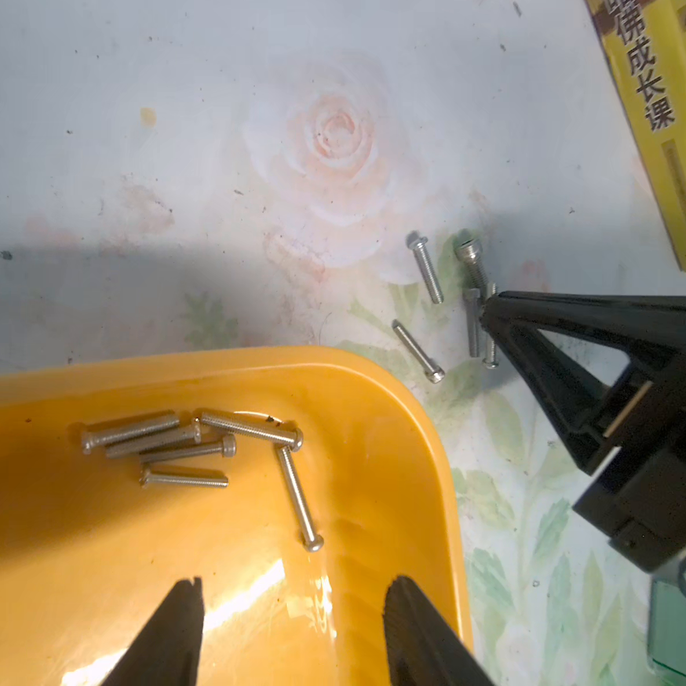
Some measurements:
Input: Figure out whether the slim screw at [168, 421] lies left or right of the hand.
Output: Left
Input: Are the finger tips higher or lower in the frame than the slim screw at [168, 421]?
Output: Lower
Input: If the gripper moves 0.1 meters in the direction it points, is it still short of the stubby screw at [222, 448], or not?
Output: No
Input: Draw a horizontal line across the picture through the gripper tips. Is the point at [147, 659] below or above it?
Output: Below
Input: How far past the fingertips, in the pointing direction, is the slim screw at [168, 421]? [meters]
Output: 0.057 meters
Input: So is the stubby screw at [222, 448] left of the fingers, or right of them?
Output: Left
